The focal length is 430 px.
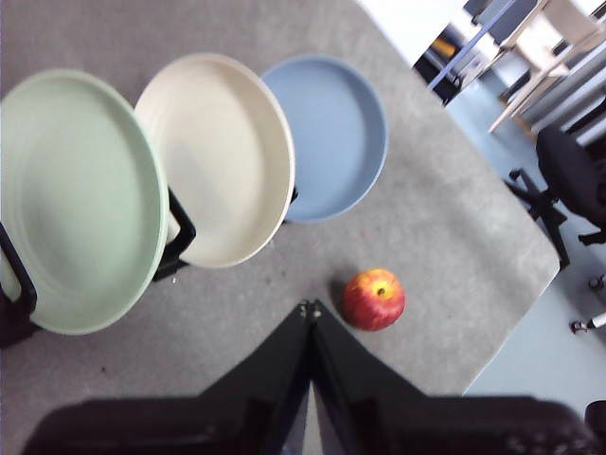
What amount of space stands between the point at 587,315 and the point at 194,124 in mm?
2503

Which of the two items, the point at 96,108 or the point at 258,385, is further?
the point at 96,108

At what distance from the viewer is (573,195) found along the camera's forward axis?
6.495 feet

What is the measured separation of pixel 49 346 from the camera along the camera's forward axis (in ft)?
1.21

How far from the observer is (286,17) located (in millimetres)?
813

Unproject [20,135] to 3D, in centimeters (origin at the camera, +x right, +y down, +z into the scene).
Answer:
(-23.5, -7.6, 35.1)

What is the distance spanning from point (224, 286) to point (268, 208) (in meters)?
0.13

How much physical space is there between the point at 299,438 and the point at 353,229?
1.704 feet

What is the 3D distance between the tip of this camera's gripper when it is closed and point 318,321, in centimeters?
2.0

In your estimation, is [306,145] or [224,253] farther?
[306,145]

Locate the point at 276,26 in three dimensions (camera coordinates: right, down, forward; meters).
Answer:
(-0.061, -0.365, 0.781)

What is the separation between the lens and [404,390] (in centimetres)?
8.1

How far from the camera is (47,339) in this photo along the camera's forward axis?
0.37 m

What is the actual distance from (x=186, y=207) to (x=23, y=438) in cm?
23.5

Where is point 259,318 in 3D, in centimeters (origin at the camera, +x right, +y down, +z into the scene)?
(-5.5, 10.0, 47.2)

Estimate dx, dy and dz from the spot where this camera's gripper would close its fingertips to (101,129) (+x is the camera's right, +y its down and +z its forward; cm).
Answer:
(-15.7, -10.1, 19.3)

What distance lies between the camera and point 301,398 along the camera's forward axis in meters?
0.11

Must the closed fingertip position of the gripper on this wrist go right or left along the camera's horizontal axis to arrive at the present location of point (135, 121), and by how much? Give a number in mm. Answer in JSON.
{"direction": "left", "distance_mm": 121}

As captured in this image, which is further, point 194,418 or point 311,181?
point 311,181

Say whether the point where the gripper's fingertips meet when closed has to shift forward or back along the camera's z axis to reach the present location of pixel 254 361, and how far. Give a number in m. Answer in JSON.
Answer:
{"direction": "back", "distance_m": 0.041}

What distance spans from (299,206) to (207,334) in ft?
0.59

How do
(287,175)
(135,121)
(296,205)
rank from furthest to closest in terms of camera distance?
(296,205) > (287,175) > (135,121)

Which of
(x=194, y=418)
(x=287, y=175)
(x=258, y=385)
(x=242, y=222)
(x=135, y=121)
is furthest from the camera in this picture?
(x=242, y=222)

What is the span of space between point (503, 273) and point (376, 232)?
0.27m

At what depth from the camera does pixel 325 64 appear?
1.622ft

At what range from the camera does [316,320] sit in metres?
0.11

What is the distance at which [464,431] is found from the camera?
0.171 feet
